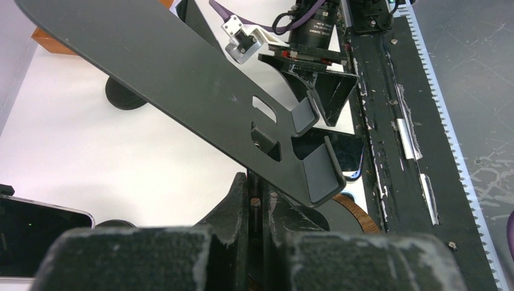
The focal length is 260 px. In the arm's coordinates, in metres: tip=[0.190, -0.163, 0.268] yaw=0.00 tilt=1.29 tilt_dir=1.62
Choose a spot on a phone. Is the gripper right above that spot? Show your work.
Phone: pixel (34, 221)
Where the gripper would land: (257, 179)
Error right in the image ≈ -0.240 m
Error up in the image ≈ -0.006 m
Image right, in the arm's axes = (cos(yaw), sin(yaw)) = (cos(0.00), sin(0.00)) = (1.000, 0.000)
Image up, in the arm's axes = (-sin(yaw), cos(yaw)) = (0.000, 1.000)
Move = error right × image right + error up × image up = -0.240 × (1.000, 0.000) + (-0.006) × (0.000, 1.000) = (-0.240, -0.006) m
Target = tip + move = (0.190, -0.163) + (-0.240, -0.006) = (-0.050, -0.169) m
Length of the move = √((-0.240)² + (-0.006)²) = 0.240 m
Lined up (within 0.02 m)? 0.240 ≥ 0.02, so no
